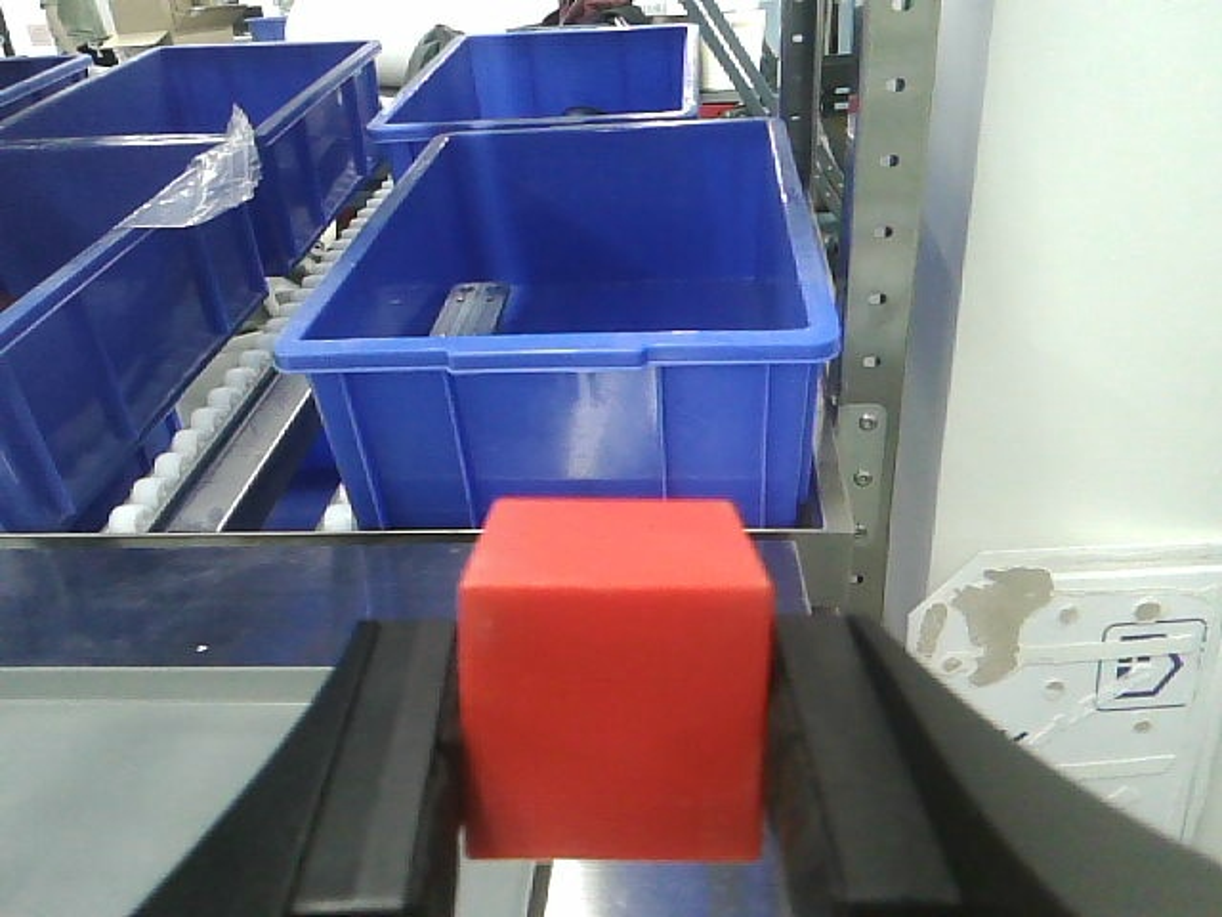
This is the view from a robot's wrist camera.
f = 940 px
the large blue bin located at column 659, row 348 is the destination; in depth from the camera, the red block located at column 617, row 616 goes farther
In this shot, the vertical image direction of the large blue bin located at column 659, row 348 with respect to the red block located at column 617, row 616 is up.
